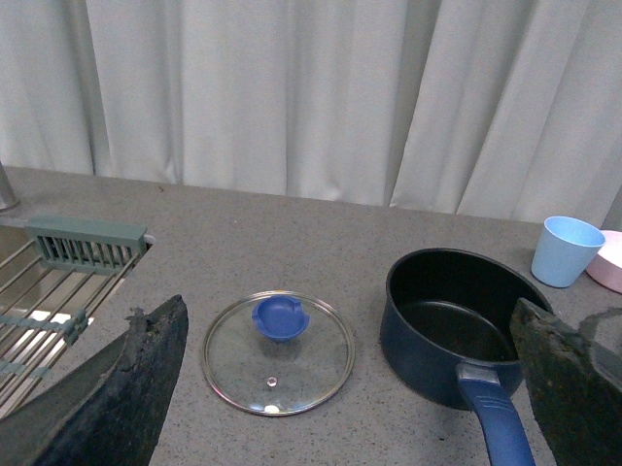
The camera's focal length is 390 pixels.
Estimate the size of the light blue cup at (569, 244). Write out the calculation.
Physical size ≈ 10.3 cm
Edges: (556, 286), (578, 219)
Apparent size = √((578 − 556)² + (286 − 219)²) = 71 px
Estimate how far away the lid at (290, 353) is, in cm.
42.6
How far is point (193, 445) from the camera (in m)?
0.34
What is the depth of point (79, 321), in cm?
48.7
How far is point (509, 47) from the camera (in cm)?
57.2
